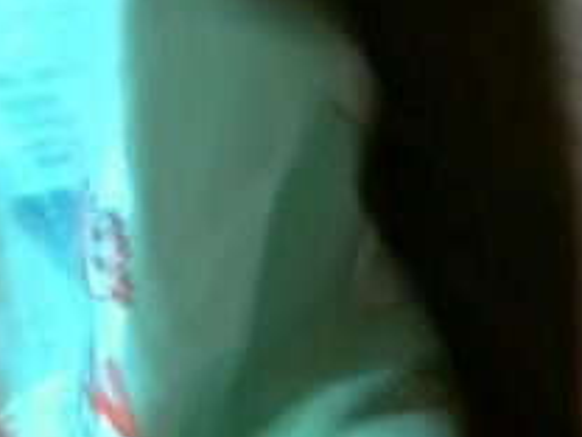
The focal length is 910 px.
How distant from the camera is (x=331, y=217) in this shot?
0.066 m

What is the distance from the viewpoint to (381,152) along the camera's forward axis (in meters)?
0.095

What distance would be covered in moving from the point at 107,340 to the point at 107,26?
21 millimetres

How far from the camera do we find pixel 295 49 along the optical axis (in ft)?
0.214

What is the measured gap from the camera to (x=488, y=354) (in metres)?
0.088

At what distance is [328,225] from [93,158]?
0.017 meters

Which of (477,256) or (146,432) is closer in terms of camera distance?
(146,432)

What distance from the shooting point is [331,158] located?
6.6 cm

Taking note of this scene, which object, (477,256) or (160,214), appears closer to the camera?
(160,214)

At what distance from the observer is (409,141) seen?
3.67 inches

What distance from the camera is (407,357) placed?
68 millimetres

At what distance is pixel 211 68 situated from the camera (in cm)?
6.2

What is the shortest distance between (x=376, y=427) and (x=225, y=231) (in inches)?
0.65

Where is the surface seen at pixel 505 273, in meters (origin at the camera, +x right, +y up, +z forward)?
(0.020, -0.005, 0.086)

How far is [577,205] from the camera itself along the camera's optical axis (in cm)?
8.1

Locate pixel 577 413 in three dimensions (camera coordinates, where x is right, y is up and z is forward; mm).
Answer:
(26, -18, 82)

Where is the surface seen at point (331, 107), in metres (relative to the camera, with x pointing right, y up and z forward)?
(0.003, 0.008, 0.066)

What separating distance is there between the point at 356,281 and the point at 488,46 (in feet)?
0.102
